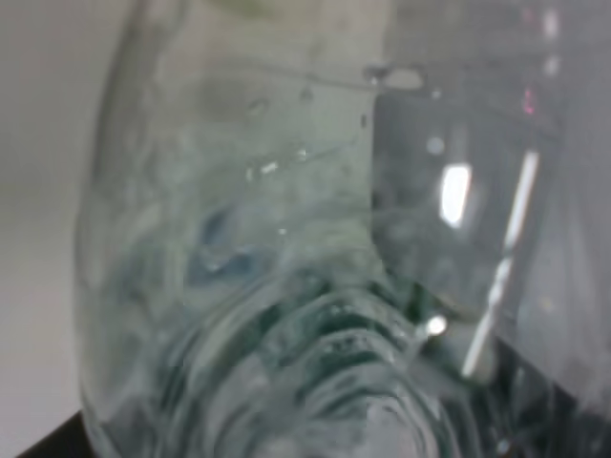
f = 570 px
The point at <21, 385> has a depth from the camera of 19.4 centimeters.
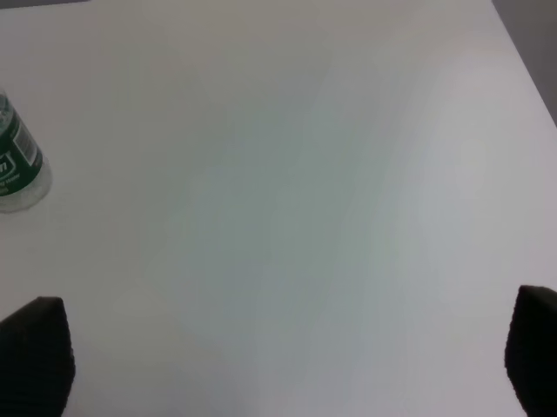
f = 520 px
The bottle @ <15, 166> has a depth from the camera of 38.8 centimeters.
